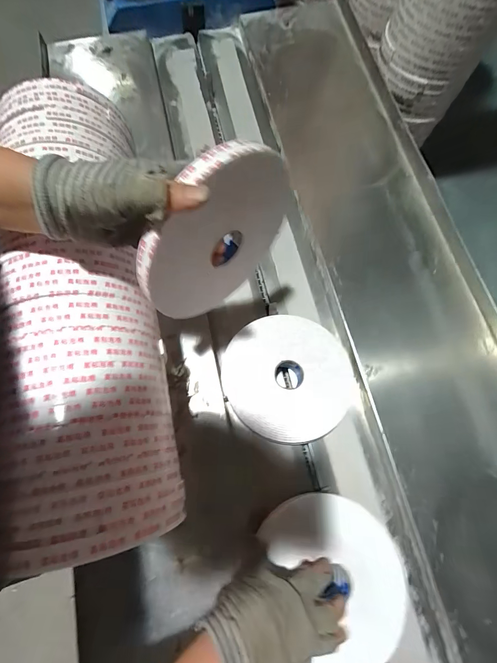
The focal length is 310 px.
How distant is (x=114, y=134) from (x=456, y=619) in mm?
700

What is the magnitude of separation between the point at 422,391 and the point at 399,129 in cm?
45.8

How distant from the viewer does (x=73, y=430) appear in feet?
0.77

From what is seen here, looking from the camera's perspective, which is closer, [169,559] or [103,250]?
[103,250]

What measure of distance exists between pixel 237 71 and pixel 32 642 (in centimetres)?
174.5

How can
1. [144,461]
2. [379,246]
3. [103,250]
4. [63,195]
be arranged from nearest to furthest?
[63,195] < [144,461] < [103,250] < [379,246]

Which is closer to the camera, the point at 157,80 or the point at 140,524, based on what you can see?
the point at 140,524

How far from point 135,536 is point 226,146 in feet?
1.02

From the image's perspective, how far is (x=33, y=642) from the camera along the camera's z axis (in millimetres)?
922

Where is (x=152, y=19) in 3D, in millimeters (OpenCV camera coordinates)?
(-193, -596, 622)

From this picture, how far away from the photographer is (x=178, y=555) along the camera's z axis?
0.36 metres

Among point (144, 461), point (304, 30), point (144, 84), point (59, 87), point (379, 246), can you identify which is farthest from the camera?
point (304, 30)

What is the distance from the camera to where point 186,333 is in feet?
1.50

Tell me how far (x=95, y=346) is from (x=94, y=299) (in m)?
0.05

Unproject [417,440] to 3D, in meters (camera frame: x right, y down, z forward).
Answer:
(0.230, 0.156, 0.458)

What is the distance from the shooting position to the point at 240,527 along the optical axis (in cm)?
35.7

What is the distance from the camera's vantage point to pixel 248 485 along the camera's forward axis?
0.39 metres

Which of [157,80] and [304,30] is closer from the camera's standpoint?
[157,80]

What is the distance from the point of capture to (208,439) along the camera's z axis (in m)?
0.41

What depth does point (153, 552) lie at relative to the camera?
362 millimetres

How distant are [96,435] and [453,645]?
1.513ft

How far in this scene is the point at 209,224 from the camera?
0.28m

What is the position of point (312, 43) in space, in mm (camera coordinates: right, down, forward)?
(124, -594, 713)
